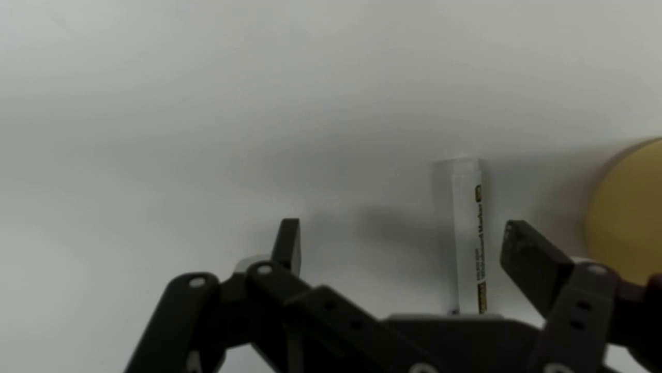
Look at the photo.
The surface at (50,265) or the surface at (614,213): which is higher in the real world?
The surface at (614,213).
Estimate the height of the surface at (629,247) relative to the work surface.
37 mm.
